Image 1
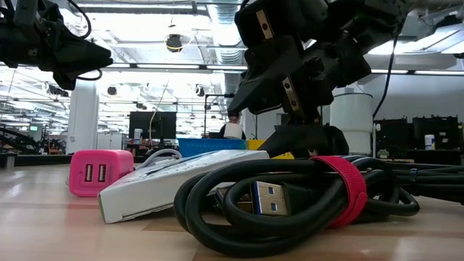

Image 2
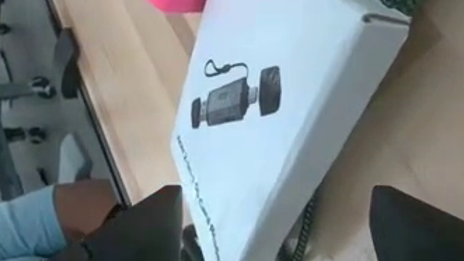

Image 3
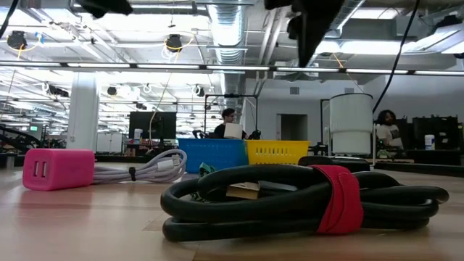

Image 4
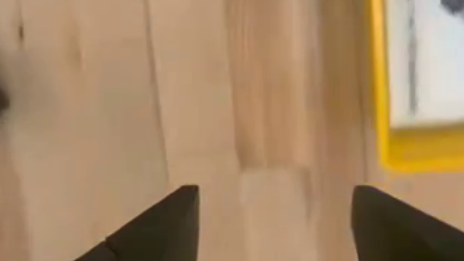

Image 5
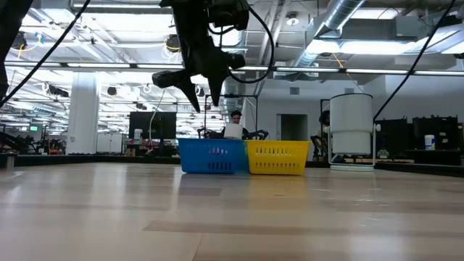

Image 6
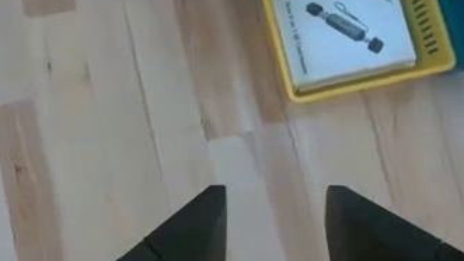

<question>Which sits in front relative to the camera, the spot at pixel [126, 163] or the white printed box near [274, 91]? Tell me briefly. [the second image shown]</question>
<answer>The white printed box near [274, 91], it seems.</answer>
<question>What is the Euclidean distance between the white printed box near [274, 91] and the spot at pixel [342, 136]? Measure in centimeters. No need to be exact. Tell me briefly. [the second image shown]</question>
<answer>Estimated: 2 cm.</answer>
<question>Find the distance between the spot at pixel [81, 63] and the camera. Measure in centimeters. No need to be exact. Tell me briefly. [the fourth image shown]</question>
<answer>The spot at pixel [81, 63] sits about 27 cm away.</answer>
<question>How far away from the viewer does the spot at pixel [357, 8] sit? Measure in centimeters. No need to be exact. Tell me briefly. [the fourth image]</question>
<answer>I'd estimate 27 cm.</answer>
